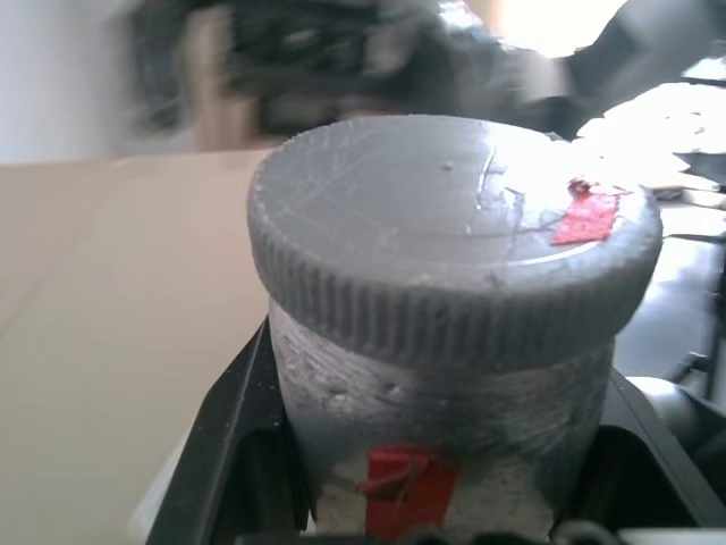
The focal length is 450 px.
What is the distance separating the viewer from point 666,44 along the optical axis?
0.870ft

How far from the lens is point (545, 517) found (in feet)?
0.210

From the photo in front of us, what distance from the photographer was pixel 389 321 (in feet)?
0.167

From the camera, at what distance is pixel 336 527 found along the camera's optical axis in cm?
6.6

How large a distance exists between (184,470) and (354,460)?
0.071 ft

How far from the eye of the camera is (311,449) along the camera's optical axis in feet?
0.202

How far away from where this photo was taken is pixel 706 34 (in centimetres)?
26.0

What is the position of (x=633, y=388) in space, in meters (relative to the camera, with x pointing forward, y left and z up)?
(0.069, -0.042, -0.018)

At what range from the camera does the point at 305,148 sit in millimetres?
64

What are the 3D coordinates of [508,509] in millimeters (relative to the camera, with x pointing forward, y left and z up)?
(61, -20, -32)

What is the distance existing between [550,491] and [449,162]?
0.048 m

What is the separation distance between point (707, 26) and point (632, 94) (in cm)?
4.8

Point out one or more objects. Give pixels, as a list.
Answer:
- lid (454,239)

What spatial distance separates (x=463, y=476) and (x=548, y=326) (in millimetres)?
22

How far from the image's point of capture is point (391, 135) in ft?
0.221
